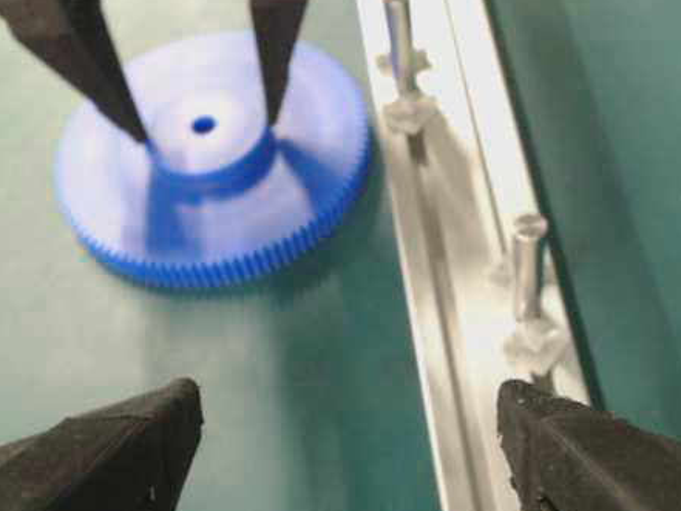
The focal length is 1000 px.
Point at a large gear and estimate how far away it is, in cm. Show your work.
Position in the image: (215, 206)
Edge pixels: (57, 191), (369, 129)
Size in pixels = √((369 − 57)² + (191 − 129)²) = 318 px
Actual size ≈ 15.0 cm
Distance from the camera = focal length × actual size / size in pixels = 1000 × 15.0 / 318 = 47.2 cm
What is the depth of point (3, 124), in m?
0.519
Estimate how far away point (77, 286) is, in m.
0.458
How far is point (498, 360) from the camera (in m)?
0.386
